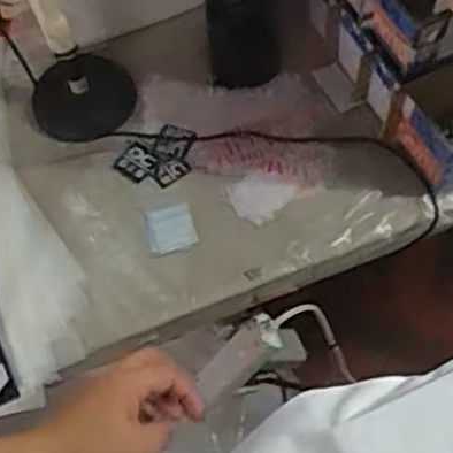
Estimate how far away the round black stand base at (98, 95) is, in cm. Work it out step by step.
Edge pixels: (31, 97), (137, 97)
Actual span ≈ 11.2 cm
Span in pixels = 137 - 31 = 106 px
Focal length ≈ 810 px
Depth = focal length * actual span / span in pixels = 810 * 11.2 / 106 = 85.6 cm
